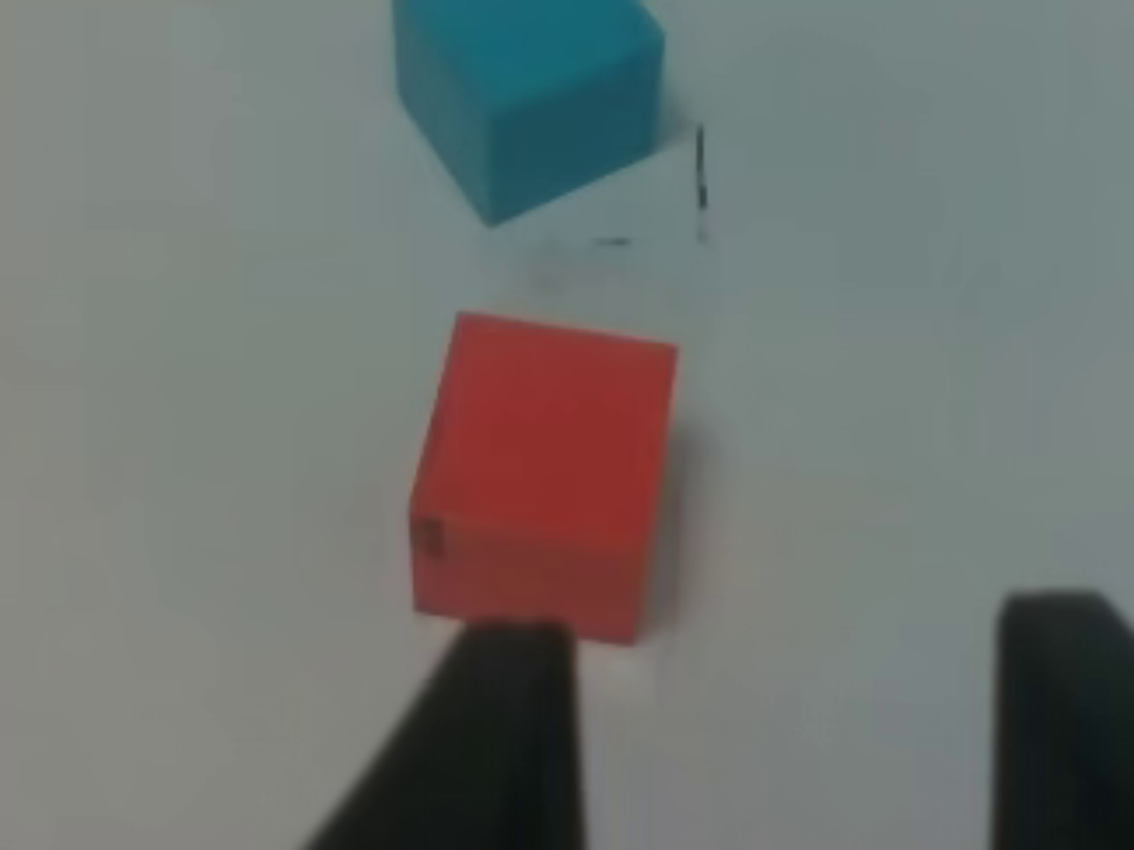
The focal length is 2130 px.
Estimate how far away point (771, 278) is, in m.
0.442
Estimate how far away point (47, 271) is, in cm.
42.8
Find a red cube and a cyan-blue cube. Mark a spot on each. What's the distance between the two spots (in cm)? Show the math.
Red cube: at (544, 445), depth ≈ 36.4 cm
Cyan-blue cube: at (530, 54), depth ≈ 41.6 cm
Offset in the image plane ≈ 7.0 cm
Depth offset = 41.6 - 36.4 = 5.2 cm
Straight-line distance = √(offset in the image plane² + depth offset²) = √(7.0² + 5.2²) = 8.7 cm
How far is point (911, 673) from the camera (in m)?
0.390
